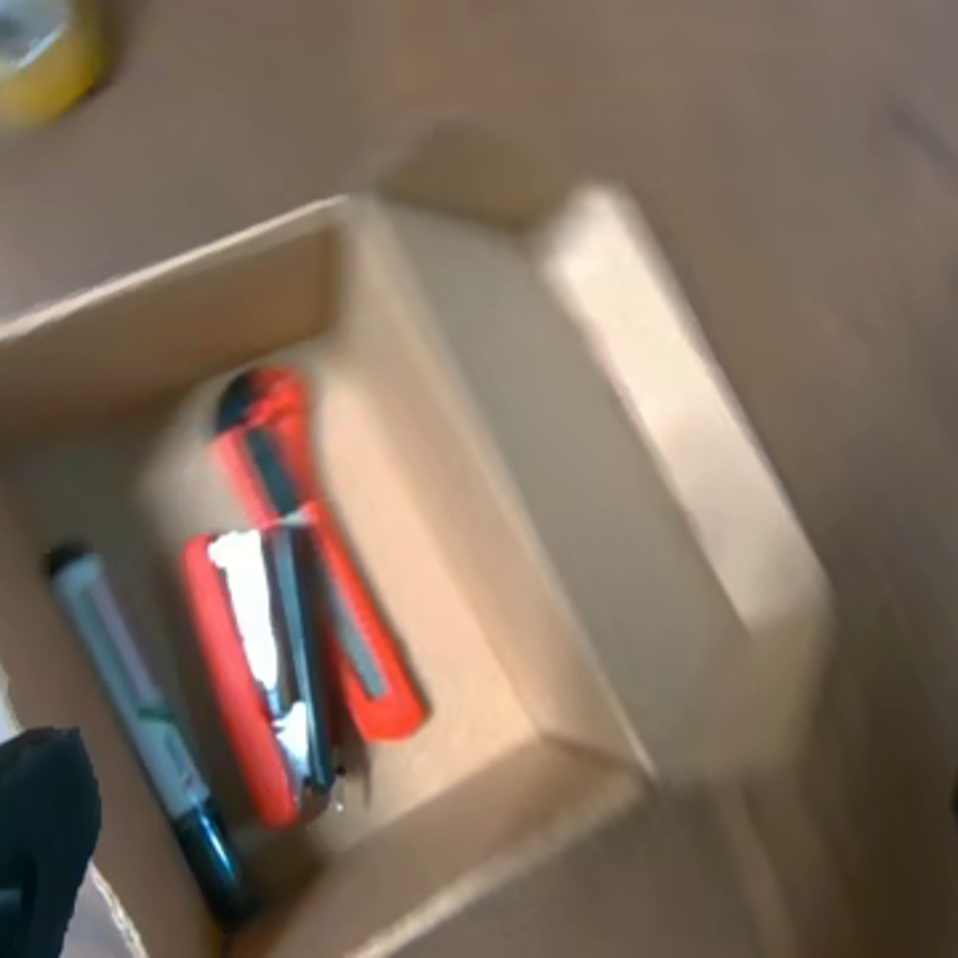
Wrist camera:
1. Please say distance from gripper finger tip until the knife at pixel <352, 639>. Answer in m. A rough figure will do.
I'd put it at 0.24 m.
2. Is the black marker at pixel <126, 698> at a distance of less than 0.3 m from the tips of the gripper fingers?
Yes.
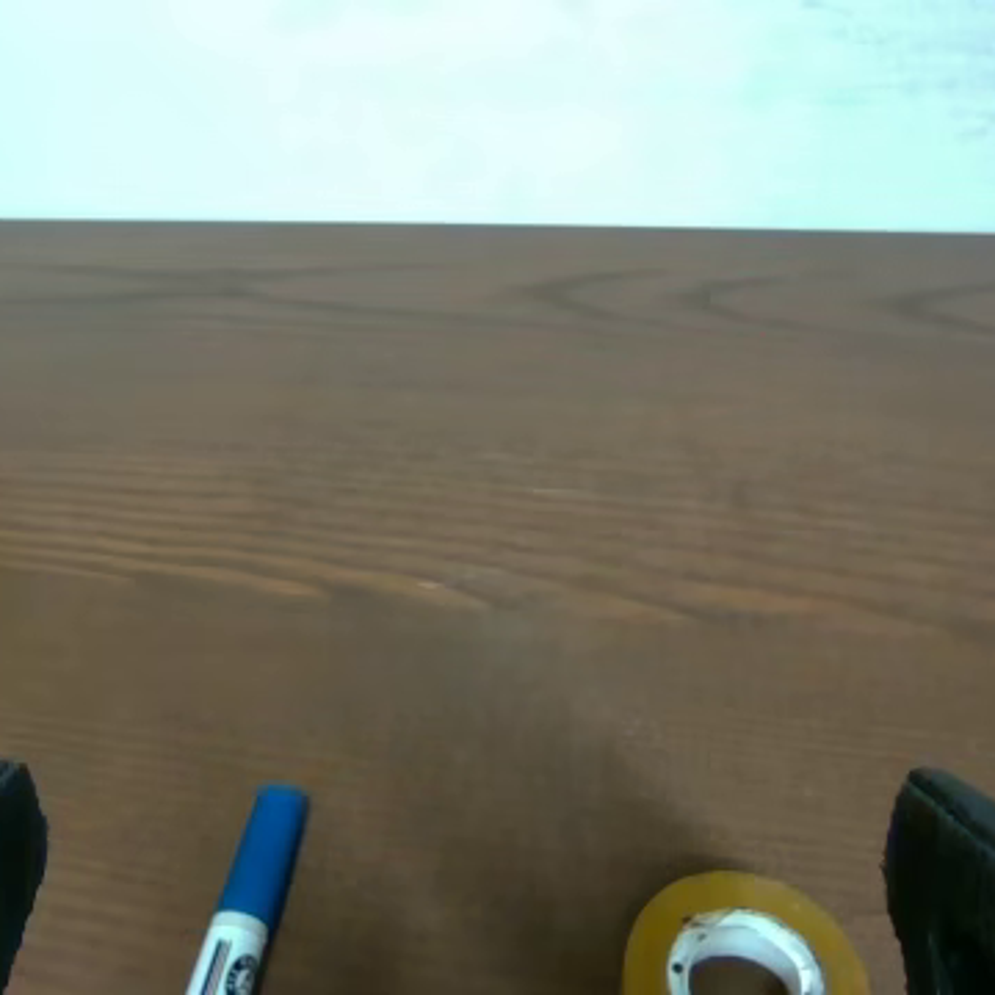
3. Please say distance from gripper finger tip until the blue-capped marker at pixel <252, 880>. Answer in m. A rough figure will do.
I'd put it at 0.16 m.
